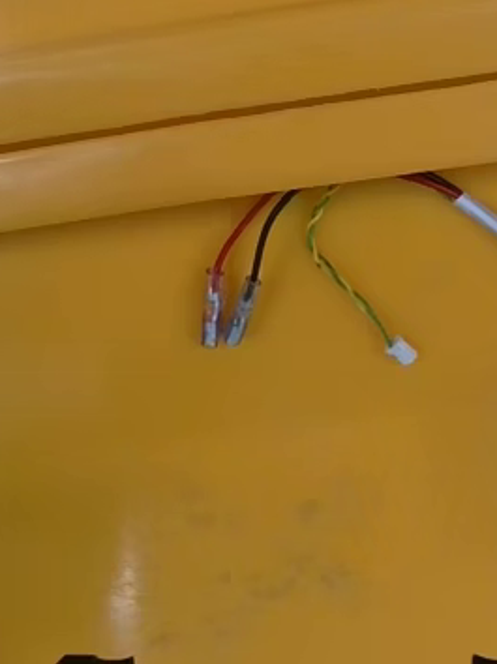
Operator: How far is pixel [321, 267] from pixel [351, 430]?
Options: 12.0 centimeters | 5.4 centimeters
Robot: 5.4 centimeters
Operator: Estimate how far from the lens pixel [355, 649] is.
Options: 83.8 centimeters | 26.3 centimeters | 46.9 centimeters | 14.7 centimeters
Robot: 26.3 centimeters
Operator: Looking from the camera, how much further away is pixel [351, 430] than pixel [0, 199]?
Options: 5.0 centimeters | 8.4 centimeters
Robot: 8.4 centimeters
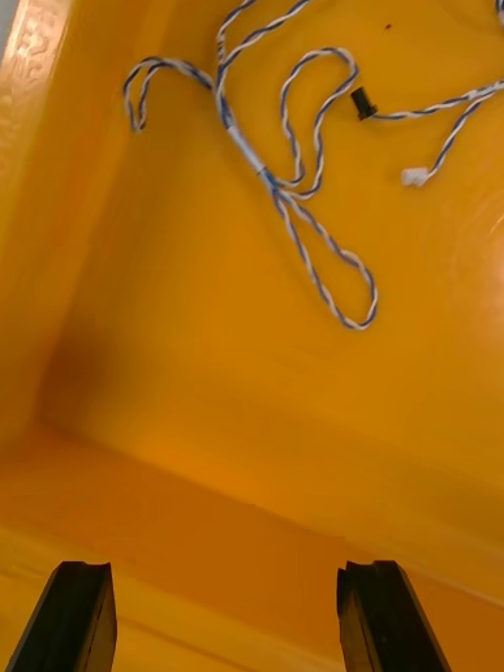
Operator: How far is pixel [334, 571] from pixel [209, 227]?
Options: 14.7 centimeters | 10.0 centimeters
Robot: 14.7 centimeters
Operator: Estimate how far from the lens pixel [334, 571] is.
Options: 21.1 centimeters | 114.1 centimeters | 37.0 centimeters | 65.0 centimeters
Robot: 21.1 centimeters
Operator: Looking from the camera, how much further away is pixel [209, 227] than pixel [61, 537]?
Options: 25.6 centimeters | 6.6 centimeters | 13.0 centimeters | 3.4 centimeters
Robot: 3.4 centimeters
